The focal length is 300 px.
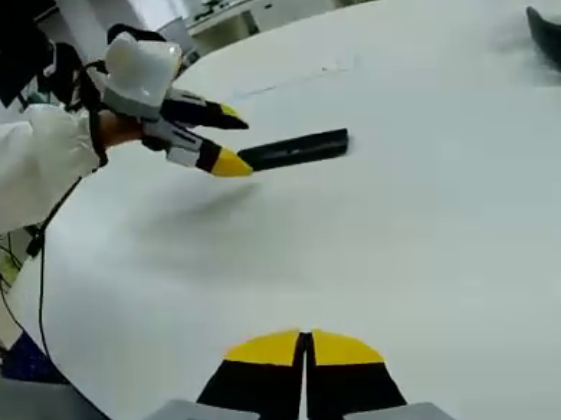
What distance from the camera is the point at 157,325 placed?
267 millimetres

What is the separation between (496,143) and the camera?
238 mm

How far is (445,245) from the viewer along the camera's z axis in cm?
20.3

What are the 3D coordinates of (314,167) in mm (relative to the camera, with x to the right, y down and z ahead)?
(37, -46, 329)

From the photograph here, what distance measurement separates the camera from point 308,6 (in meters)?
2.152

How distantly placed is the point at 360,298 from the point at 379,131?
200 millimetres

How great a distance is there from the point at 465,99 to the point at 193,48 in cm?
234.8

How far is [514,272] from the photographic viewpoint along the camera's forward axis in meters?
0.162

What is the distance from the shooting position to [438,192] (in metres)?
0.237

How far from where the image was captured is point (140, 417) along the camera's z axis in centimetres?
20.0

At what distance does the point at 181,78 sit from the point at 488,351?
1.127 m

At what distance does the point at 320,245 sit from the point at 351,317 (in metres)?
0.073

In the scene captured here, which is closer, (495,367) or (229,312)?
(495,367)

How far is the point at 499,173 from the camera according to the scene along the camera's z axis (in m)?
0.216

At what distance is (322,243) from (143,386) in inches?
8.39

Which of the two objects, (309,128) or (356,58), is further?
(356,58)

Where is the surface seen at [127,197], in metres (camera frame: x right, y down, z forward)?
(-0.272, -0.017, 0.490)

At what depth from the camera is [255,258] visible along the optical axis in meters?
0.276

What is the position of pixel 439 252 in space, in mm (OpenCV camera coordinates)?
(117, 34, 202)

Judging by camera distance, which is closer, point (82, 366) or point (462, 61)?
point (82, 366)

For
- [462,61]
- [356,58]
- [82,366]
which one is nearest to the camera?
[82,366]

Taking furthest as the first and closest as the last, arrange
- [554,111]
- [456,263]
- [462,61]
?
[462,61]
[554,111]
[456,263]

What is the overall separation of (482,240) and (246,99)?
0.482 metres
